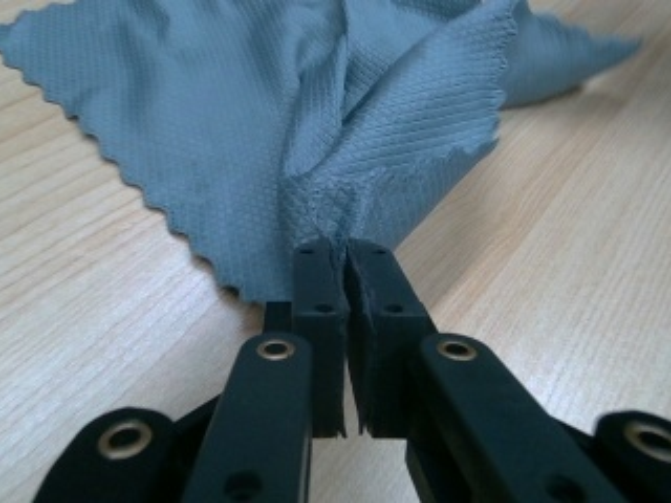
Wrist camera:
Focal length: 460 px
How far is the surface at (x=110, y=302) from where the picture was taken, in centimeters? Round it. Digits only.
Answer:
13
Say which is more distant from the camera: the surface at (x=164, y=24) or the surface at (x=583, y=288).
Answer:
surface at (x=164, y=24)
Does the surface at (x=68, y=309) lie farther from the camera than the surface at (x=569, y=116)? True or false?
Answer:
False
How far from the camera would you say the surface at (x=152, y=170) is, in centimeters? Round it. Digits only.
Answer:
16
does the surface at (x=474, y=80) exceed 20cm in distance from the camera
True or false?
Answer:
False
